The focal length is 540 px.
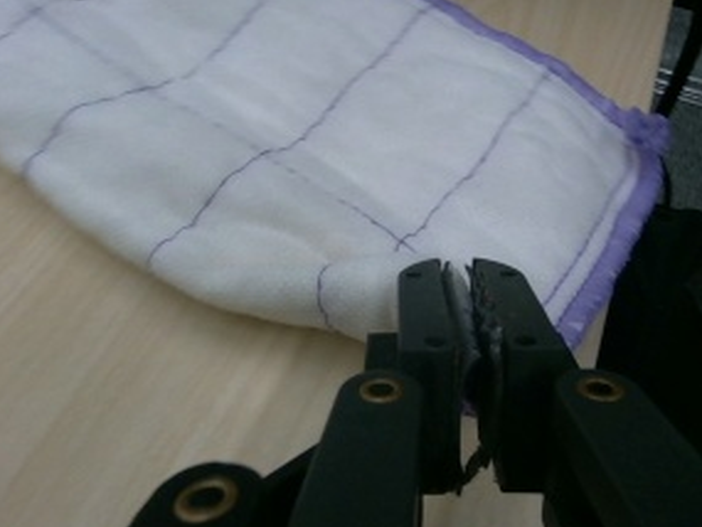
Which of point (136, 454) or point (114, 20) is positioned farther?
point (114, 20)

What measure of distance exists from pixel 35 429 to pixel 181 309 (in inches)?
1.52

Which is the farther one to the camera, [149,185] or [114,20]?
[114,20]

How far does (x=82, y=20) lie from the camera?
156mm

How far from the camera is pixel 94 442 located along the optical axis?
121mm

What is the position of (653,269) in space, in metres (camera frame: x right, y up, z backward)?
(0.145, -0.003, -0.241)

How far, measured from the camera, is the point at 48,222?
0.152 meters

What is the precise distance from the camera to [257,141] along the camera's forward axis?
130 mm

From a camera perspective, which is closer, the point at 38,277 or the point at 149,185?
the point at 149,185

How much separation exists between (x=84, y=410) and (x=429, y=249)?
0.275 ft

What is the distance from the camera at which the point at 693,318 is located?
0.212m

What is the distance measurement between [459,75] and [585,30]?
3.23 inches

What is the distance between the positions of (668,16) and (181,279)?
0.208 m

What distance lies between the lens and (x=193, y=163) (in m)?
0.123

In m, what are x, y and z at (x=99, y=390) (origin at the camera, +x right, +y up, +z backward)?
(-0.056, -0.029, -0.127)

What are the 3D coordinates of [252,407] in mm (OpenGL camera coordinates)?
(-22, -32, -123)

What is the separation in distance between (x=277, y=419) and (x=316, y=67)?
93 millimetres

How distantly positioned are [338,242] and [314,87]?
0.183 feet

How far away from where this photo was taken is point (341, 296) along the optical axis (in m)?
0.100

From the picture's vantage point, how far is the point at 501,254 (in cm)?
11.2

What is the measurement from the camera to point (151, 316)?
136 millimetres
